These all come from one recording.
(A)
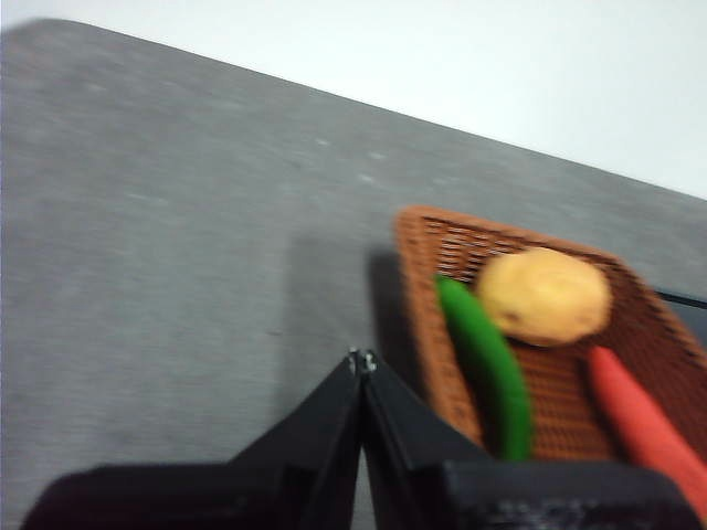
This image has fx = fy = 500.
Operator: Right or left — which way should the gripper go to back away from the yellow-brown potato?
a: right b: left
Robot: b
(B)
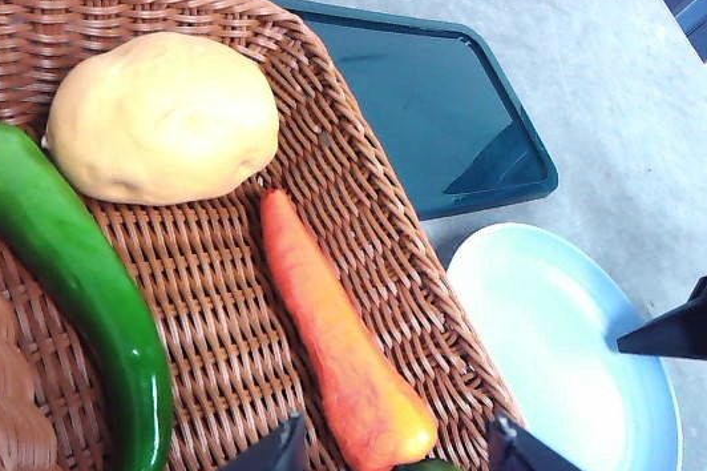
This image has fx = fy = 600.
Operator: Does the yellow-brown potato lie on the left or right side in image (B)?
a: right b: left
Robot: b
